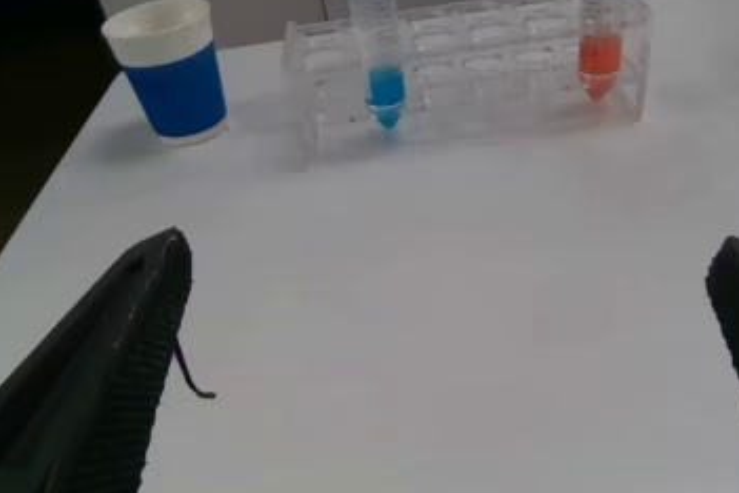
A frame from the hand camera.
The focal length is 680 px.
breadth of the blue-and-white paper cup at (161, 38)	63 mm
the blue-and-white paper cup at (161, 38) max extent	107 mm
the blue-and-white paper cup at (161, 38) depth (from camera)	465 mm
